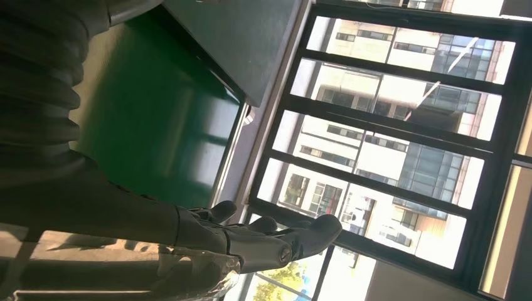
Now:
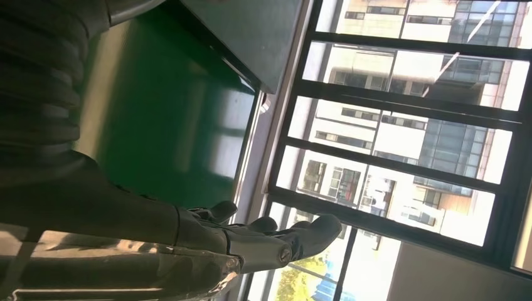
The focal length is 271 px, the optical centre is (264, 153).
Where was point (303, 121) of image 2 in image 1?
[289, 135]
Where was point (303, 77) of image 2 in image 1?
[292, 92]
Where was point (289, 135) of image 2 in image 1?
[274, 147]
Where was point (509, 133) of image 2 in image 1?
[482, 161]
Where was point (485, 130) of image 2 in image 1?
[461, 157]
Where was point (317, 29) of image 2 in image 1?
[308, 47]
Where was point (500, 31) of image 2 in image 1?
[478, 65]
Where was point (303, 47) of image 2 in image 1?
[293, 63]
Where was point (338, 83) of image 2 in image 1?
[325, 100]
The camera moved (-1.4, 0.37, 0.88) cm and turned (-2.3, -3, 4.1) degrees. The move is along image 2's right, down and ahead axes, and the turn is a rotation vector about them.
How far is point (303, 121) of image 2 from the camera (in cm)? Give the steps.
Match in image 1: (289, 135)
Lens distortion: small
Corrected for the turn = (289, 135) rotated by (2.3, 3, -4.1) degrees = (302, 122)
Parallax in x = 302 - 303 = -1 px, too small to triangulate
Depth: about 288.6 cm
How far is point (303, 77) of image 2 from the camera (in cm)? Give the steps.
Match in image 1: (292, 92)
Lens distortion: small
Corrected for the turn = (292, 92) rotated by (2.3, 3, -4.1) degrees = (302, 78)
Parallax in x = 302 - 303 = -1 px, too small to triangulate
Depth: about 298.8 cm
